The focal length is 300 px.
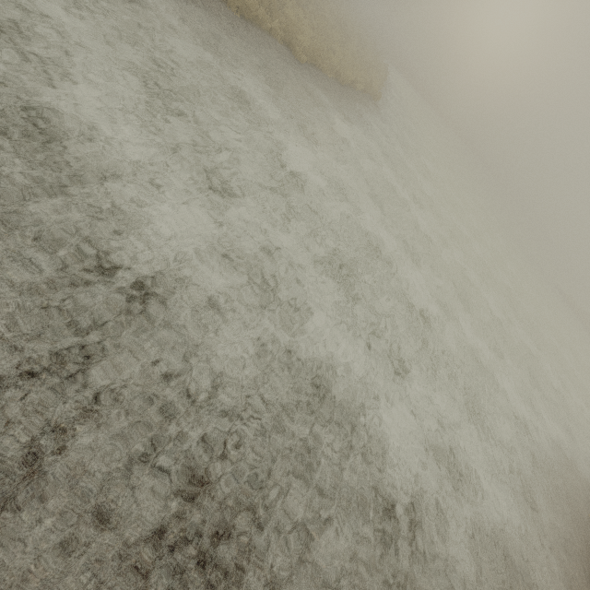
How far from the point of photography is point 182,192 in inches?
189

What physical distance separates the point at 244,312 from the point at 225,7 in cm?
1097

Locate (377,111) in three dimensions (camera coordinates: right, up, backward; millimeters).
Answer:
(4951, 11037, -17703)

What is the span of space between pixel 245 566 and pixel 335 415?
216 centimetres

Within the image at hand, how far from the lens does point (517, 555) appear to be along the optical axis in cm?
583

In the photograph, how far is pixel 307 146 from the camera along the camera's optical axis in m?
8.71

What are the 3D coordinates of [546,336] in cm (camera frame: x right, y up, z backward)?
(1589, -265, -1866)

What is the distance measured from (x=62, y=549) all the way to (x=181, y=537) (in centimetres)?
92

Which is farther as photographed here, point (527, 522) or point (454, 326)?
point (454, 326)

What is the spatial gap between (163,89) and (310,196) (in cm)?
370

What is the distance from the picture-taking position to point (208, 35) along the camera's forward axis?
312 inches

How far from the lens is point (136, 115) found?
16.2 ft

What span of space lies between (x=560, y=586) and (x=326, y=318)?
7.58 m

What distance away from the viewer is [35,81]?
4.02 meters

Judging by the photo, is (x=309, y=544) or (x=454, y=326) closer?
(x=309, y=544)

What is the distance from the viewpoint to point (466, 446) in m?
6.60

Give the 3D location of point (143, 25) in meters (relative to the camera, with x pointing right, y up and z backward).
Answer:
(-3.21, 5.70, -6.24)

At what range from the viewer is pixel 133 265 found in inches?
145

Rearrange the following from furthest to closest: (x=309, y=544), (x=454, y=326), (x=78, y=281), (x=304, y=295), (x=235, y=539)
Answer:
(x=454, y=326), (x=304, y=295), (x=309, y=544), (x=78, y=281), (x=235, y=539)

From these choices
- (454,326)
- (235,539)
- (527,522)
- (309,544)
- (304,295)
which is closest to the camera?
(235,539)

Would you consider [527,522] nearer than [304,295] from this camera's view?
No
